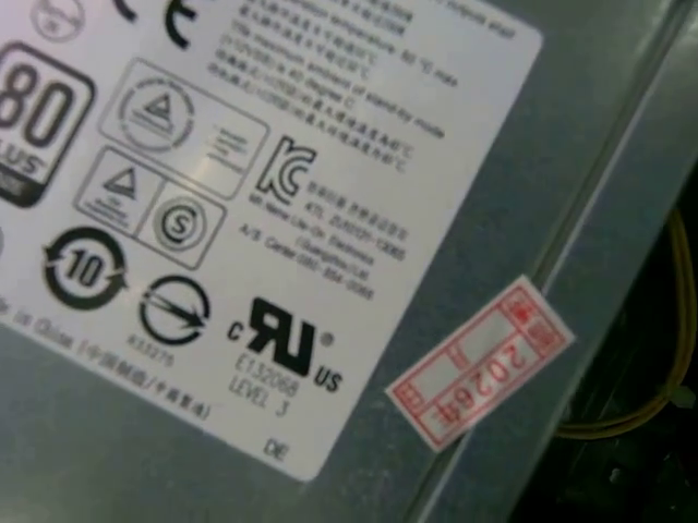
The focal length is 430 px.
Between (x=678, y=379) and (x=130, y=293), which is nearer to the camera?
(x=130, y=293)

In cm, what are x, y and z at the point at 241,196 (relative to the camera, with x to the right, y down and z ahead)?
(-0.9, -0.6, 3.6)

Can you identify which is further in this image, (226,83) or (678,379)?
(678,379)

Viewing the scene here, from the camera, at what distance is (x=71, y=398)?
36 mm

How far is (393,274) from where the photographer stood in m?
0.04

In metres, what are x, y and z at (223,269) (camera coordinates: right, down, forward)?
(-0.011, 0.000, 0.036)

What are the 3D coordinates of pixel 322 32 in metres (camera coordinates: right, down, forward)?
(-0.002, -0.020, 0.036)

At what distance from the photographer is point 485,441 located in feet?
0.12

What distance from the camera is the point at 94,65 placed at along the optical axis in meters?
0.04

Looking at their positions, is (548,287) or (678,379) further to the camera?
(678,379)

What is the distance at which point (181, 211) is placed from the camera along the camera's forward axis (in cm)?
3.6

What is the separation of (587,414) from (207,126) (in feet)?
0.68

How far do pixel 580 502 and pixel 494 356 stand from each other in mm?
196

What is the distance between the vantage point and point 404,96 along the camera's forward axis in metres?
0.04

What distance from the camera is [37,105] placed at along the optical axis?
1.41 inches

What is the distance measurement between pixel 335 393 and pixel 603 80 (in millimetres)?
35

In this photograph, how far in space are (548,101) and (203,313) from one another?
3.4 cm

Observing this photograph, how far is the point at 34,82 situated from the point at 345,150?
1.06 inches

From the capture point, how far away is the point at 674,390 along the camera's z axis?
0.362 feet

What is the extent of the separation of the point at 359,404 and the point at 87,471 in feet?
0.08

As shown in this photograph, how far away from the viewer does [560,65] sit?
0.04m
